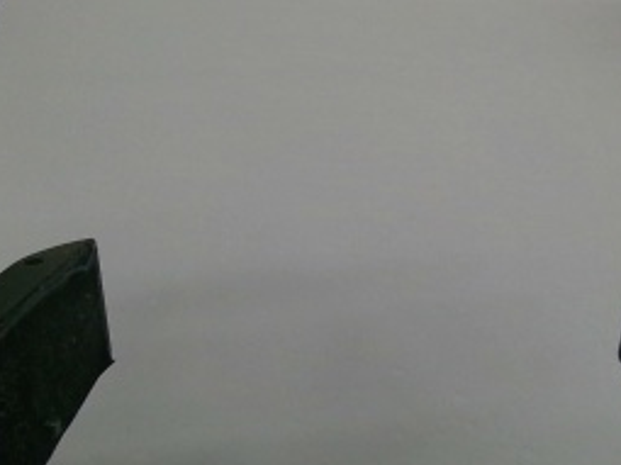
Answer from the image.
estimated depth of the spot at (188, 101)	0.244 m.
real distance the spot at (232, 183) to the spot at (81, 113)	0.083 m.
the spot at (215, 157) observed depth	0.215 m.
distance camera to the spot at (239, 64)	0.269 m.
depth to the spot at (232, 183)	0.205 m.
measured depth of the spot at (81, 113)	0.233 m.
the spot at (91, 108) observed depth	0.236 m.
